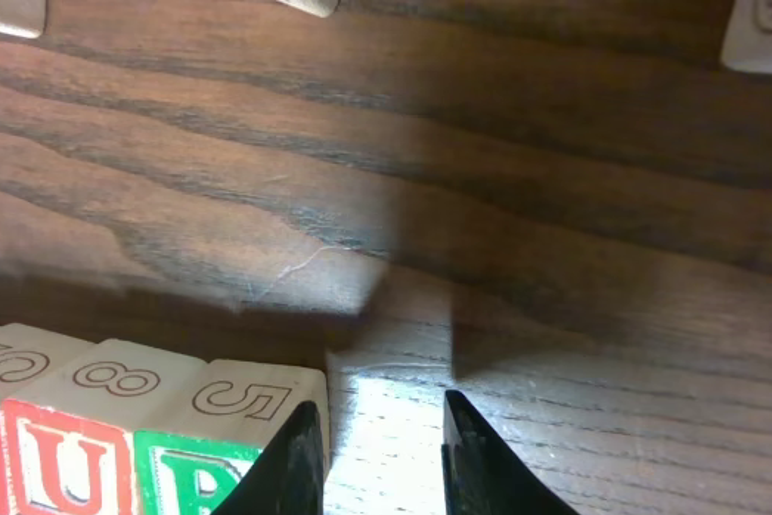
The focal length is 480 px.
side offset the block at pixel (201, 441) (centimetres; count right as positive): -3.1
